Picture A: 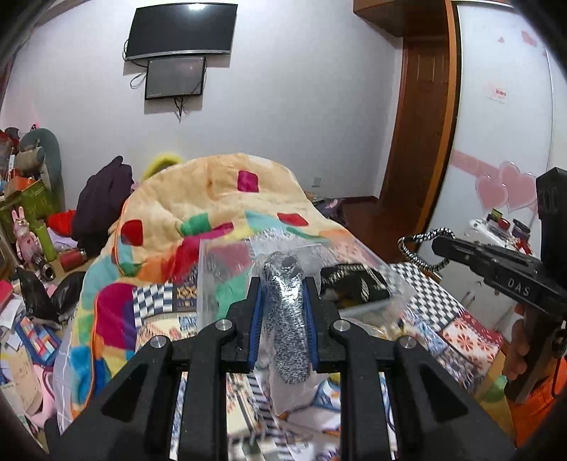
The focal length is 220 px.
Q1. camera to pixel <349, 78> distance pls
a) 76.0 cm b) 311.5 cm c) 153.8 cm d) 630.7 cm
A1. c

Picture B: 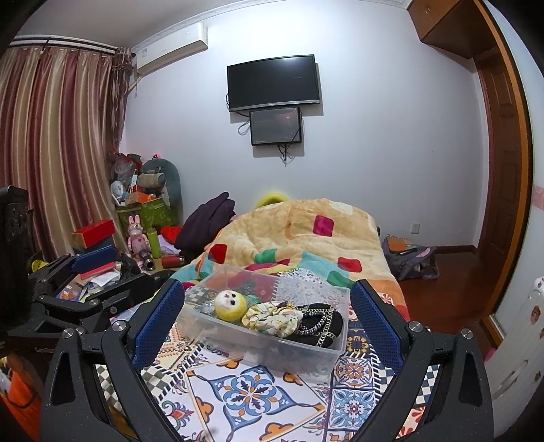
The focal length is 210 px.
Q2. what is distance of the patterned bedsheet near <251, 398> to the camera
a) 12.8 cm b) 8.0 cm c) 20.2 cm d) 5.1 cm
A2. c

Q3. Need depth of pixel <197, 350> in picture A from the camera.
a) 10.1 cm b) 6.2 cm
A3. b

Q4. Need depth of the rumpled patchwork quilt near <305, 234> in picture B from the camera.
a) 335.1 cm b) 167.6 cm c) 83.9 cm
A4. c

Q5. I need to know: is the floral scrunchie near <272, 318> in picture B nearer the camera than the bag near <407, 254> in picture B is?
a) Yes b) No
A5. a

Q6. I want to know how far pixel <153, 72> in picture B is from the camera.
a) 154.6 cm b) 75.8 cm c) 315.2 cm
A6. a

